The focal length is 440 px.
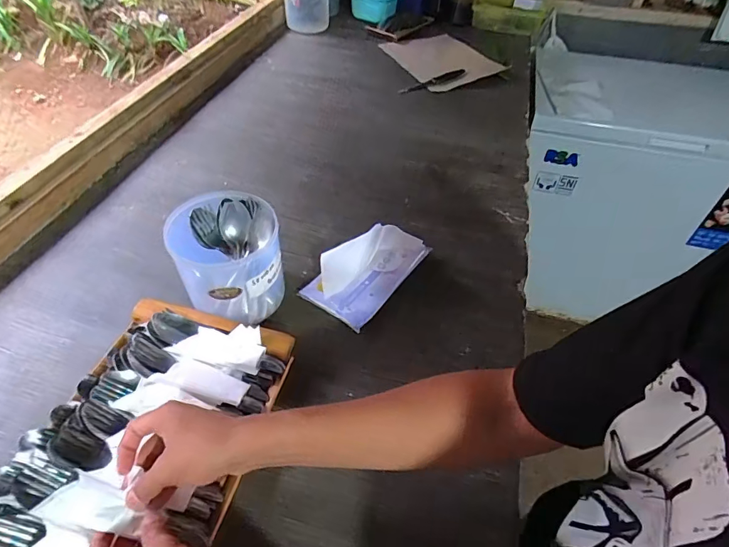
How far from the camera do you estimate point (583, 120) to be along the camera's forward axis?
126.5 cm

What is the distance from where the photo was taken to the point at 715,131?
151.6 cm

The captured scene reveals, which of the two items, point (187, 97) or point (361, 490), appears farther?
point (187, 97)

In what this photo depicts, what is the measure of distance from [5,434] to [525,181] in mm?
914

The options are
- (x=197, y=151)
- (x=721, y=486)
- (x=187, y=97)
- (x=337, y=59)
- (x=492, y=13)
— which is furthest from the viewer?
(x=492, y=13)

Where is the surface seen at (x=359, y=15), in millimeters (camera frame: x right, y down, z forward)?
(-16, -859, 1456)

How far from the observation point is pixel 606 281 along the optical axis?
1.600 m

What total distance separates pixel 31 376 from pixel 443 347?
1.773 ft

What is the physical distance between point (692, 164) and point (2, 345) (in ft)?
5.530

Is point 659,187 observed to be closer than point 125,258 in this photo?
No

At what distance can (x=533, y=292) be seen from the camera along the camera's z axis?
1688 millimetres

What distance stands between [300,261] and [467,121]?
61.4cm

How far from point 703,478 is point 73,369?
0.652 meters

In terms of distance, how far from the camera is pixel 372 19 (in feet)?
4.762

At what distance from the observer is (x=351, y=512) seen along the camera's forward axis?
0.461 metres

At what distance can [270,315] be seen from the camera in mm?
639

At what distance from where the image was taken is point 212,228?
2.001 ft

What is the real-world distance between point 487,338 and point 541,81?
1.149 m

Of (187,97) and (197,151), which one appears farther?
(187,97)

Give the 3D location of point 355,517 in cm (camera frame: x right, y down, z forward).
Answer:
(-1.0, 25.7, 45.9)

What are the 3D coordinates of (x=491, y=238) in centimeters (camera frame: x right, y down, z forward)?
(22.4, -6.2, 76.9)

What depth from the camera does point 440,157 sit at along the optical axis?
92.5 cm

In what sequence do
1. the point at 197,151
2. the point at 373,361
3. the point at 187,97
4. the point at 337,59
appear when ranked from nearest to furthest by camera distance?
1. the point at 373,361
2. the point at 197,151
3. the point at 187,97
4. the point at 337,59
